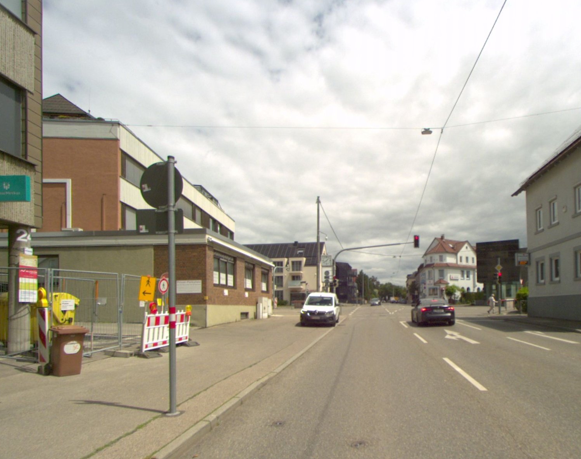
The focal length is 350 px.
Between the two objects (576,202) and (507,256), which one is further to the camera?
(507,256)

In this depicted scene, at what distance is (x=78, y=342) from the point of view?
7291mm

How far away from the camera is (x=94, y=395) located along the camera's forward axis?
6.20m

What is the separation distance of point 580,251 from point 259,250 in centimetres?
6273

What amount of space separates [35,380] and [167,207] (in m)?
5.01

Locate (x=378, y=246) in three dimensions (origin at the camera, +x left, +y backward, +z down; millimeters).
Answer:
(-6991, -26980, 1261)

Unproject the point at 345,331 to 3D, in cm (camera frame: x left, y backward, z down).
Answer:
(-270, -1648, 491)

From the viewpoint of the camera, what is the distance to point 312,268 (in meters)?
66.8

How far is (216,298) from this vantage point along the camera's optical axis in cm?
1796

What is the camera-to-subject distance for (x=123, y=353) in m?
10.1

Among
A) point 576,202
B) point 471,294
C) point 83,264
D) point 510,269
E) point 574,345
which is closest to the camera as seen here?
point 574,345

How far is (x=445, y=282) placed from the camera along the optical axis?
62290 millimetres

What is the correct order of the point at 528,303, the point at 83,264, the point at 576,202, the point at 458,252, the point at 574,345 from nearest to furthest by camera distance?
the point at 574,345
the point at 576,202
the point at 83,264
the point at 528,303
the point at 458,252

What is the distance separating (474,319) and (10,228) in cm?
2105

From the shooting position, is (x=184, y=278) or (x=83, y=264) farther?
(x=83, y=264)

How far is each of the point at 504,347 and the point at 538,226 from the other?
1348 centimetres

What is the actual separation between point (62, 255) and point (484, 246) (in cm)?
5019

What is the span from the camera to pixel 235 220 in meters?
45.6

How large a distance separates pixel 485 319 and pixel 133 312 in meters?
19.4

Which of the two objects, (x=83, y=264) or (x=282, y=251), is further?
(x=282, y=251)

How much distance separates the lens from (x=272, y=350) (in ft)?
35.6

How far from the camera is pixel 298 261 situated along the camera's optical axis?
68.2 metres

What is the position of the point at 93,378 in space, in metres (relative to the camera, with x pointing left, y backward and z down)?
(3.84, -7.54, 3.01)
